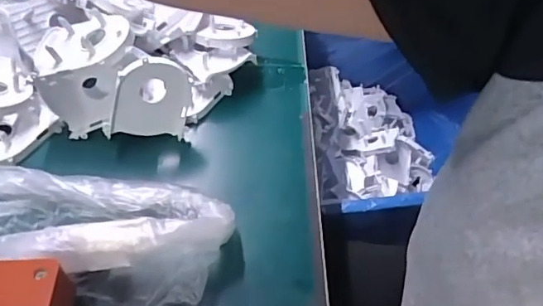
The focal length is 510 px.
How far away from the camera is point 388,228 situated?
2.054 ft

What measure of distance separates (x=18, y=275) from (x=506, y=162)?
11.41 inches

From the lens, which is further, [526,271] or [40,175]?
[40,175]

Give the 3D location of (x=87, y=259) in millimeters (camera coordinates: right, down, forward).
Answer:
(-128, 74, 362)

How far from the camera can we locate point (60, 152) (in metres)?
0.486

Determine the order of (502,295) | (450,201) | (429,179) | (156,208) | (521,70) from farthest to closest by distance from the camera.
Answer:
(429,179), (156,208), (450,201), (502,295), (521,70)

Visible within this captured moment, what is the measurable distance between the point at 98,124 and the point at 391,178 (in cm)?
54.2

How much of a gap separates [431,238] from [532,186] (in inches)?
3.12

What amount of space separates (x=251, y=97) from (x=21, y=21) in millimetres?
222

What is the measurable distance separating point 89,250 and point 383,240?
376 millimetres

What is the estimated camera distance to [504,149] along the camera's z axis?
234 millimetres

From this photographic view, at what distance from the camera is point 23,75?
478 mm

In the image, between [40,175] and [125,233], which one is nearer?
[125,233]

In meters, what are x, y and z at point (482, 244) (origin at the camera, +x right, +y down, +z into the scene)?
(0.104, 0.045, 0.249)

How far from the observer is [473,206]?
25.2 centimetres

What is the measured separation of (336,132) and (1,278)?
62.6 centimetres

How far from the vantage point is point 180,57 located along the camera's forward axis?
19.85 inches

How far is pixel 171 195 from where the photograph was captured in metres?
0.428

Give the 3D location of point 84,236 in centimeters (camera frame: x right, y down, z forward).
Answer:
(-13.0, 5.8, 36.0)

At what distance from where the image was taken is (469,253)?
0.254 meters

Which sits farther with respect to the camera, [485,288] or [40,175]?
[40,175]

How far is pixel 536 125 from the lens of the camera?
215 millimetres

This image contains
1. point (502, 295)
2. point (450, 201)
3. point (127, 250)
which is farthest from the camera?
point (127, 250)
